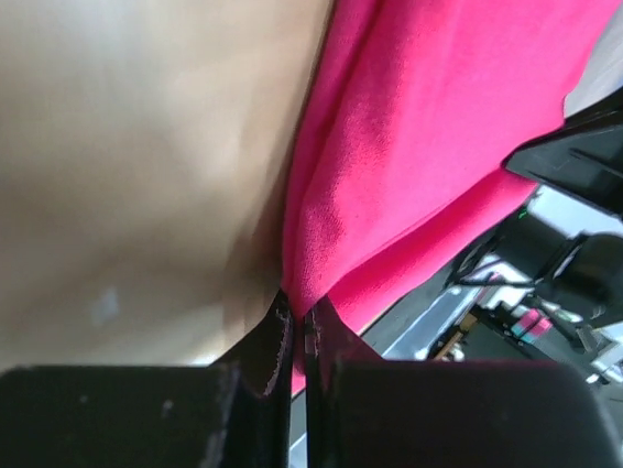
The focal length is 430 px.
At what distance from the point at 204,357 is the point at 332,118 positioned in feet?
0.287

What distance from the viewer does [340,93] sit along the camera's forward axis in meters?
0.108

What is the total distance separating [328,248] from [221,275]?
0.112 ft

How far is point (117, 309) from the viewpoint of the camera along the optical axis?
94mm

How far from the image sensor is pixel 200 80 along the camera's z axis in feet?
0.243

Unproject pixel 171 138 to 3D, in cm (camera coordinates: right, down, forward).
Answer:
(-2.5, -1.7, 7.7)

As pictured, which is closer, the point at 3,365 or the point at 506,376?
the point at 506,376

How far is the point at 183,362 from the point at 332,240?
0.198ft

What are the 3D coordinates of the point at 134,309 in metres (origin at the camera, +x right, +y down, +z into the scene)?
(-0.041, 0.017, 0.099)

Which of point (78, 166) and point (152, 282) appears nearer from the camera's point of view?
point (78, 166)

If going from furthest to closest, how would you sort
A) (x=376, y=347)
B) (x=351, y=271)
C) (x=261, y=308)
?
1. (x=376, y=347)
2. (x=351, y=271)
3. (x=261, y=308)

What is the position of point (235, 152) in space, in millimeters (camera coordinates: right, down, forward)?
(-16, -17, 92)

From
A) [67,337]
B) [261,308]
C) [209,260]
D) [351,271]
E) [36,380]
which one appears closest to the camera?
[36,380]

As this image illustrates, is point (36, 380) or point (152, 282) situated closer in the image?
point (36, 380)

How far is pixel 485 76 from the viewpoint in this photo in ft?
0.565

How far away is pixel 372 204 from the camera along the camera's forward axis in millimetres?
147

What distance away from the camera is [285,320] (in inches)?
4.22

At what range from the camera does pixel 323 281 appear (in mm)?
134

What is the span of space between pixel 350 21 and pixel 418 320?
0.421 metres

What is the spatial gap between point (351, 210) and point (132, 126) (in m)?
0.080

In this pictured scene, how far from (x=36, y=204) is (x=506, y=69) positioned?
184mm

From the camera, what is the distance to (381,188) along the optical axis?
14.7cm

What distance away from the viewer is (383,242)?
17.9 cm
